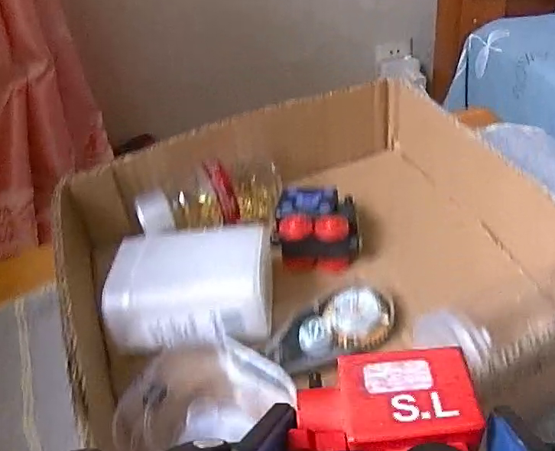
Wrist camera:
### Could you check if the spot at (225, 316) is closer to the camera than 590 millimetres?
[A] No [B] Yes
[B] Yes

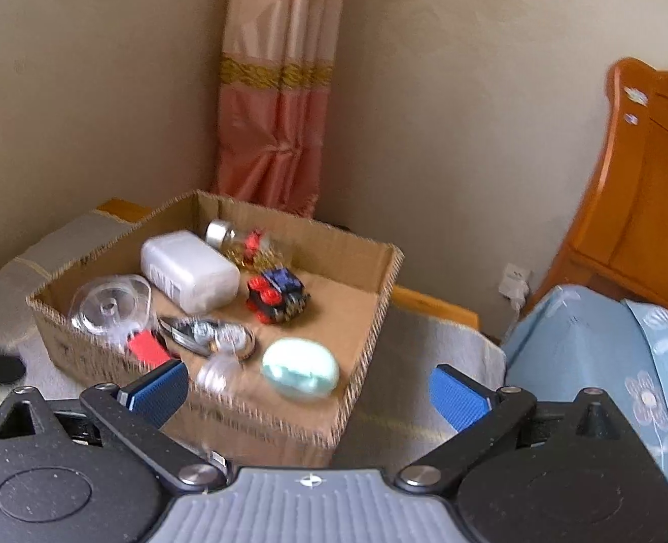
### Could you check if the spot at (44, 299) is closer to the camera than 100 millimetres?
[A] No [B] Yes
[A] No

